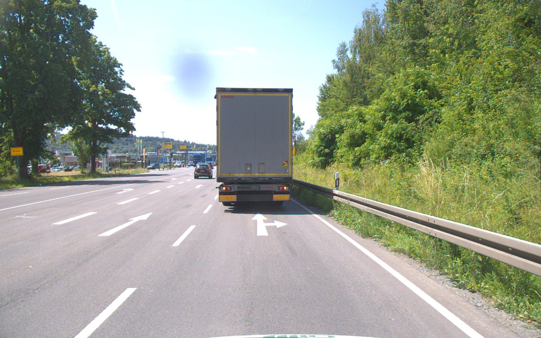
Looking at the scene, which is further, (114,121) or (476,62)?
(114,121)

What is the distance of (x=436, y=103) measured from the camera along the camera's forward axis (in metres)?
22.1

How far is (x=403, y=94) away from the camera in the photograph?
22386mm

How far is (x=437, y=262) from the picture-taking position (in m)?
6.81

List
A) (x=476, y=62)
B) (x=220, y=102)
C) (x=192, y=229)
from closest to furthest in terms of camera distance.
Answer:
(x=192, y=229)
(x=220, y=102)
(x=476, y=62)

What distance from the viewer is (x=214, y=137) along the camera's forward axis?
14.8 m

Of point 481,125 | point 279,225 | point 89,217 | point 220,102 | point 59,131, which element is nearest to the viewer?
point 279,225

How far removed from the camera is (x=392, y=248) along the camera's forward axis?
27.7 ft

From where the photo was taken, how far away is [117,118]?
6311 cm

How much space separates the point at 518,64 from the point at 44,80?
114 ft

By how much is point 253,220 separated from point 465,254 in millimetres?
7114

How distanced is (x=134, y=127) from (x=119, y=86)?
9.45 meters

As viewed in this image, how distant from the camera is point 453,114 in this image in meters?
18.3

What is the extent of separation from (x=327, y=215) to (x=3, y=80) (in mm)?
37222

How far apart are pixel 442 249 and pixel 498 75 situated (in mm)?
14081

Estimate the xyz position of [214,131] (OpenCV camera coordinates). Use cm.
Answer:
(-200, -111, 1516)

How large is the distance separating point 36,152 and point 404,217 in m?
40.3

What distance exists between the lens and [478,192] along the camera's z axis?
1173 cm

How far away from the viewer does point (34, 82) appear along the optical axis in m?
41.9

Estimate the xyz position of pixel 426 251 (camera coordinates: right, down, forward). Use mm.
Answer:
(2413, 1292, 7242)

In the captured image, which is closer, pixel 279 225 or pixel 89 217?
pixel 279 225

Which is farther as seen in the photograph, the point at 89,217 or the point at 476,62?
the point at 476,62

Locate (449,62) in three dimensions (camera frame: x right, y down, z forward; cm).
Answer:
(1007, -573, 2630)
